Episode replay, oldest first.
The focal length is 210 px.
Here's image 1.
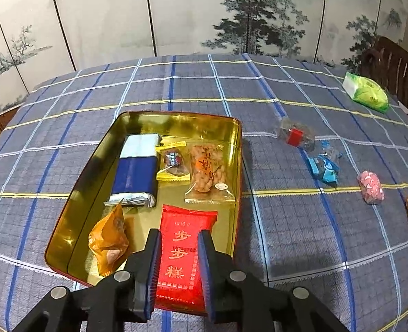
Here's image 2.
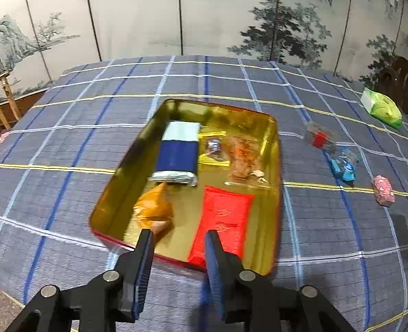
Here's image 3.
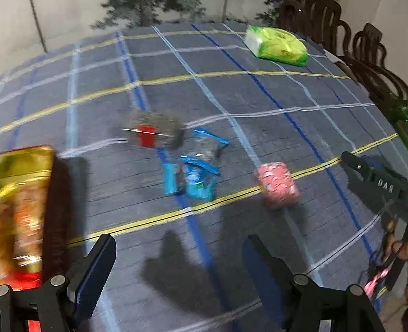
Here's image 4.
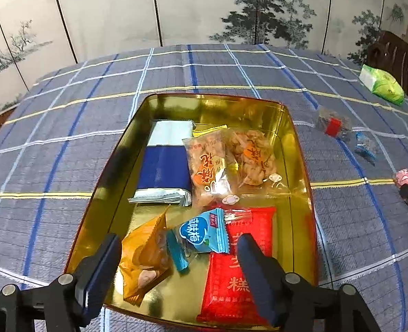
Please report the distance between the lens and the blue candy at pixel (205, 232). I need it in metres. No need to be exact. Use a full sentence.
The camera depth at the blue candy at pixel (205, 232) is 0.15 metres.
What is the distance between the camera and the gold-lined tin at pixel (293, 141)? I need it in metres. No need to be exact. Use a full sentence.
The gold-lined tin at pixel (293, 141) has a depth from the camera of 0.20 metres.
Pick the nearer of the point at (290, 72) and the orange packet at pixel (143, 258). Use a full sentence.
Of the point at (290, 72) and the orange packet at pixel (143, 258), the camera is closer to the orange packet at pixel (143, 258).
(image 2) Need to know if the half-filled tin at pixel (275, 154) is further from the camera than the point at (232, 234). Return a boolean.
true
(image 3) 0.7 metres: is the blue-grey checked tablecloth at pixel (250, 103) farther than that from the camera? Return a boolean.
false
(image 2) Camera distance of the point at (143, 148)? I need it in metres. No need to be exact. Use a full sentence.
The estimated depth of the point at (143, 148) from the camera is 0.27 metres.
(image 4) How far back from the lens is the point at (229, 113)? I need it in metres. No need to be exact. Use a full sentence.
The camera sees the point at (229, 113) at a depth of 0.26 metres.
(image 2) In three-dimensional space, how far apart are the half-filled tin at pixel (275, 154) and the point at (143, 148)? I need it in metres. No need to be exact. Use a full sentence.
The real-world distance between the half-filled tin at pixel (275, 154) and the point at (143, 148) is approximately 0.17 metres.
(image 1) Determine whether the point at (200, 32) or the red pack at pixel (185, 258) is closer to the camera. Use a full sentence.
Comparing the point at (200, 32) with the red pack at pixel (185, 258), the nearer to the camera is the red pack at pixel (185, 258).
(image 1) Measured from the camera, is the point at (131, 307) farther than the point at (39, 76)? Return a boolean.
false
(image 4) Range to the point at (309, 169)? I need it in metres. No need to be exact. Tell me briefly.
The point at (309, 169) is at a depth of 0.24 metres.
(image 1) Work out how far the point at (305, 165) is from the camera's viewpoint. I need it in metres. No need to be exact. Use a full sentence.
The camera is separated from the point at (305, 165) by 0.30 metres.
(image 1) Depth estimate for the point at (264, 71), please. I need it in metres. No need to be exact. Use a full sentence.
Along the camera's viewing axis, the point at (264, 71) is 0.51 metres out.
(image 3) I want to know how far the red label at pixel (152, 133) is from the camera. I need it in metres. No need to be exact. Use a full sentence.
The red label at pixel (152, 133) has a depth from the camera of 0.22 metres.
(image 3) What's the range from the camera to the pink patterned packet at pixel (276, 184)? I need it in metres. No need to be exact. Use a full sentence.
The pink patterned packet at pixel (276, 184) appears at a camera distance of 0.21 metres.
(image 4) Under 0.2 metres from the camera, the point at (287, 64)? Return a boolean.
false
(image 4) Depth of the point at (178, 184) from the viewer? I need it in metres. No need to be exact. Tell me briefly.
The point at (178, 184) is at a depth of 0.20 metres.
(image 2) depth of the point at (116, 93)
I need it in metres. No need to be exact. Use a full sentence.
The distance between the lens and the point at (116, 93) is 0.44 metres.
